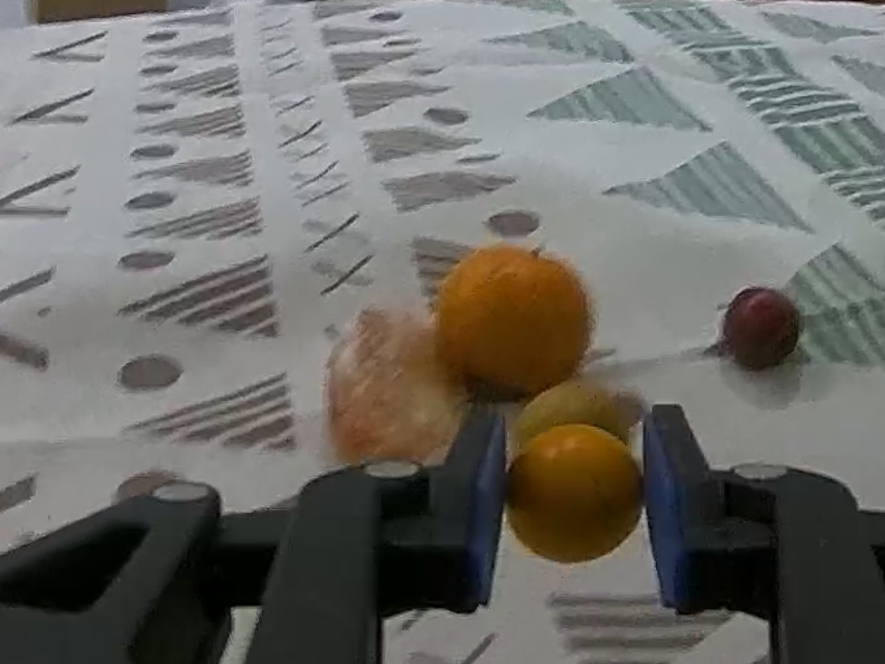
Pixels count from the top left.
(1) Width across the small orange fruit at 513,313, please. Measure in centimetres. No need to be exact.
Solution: It's about 4 centimetres across.
